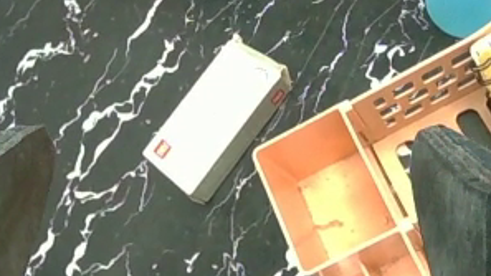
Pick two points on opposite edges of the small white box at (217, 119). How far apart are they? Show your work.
True size ≈ 11.4 cm
Edge pixels: (172, 180), (264, 57)
Apparent size = sqrt((264 - 172)^2 + (180 - 57)^2) = 154 px
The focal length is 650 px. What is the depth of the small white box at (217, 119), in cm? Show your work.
Depth = focal length * true size / apparent size = 650 * 11.4 / 154 = 48.1 cm
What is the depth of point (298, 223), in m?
0.415
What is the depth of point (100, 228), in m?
0.526
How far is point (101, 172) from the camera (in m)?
0.547
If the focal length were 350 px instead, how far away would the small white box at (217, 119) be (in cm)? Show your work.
Depth = focal length * true size / apparent size = 350 * 11.4 / 154 = 25.9 cm
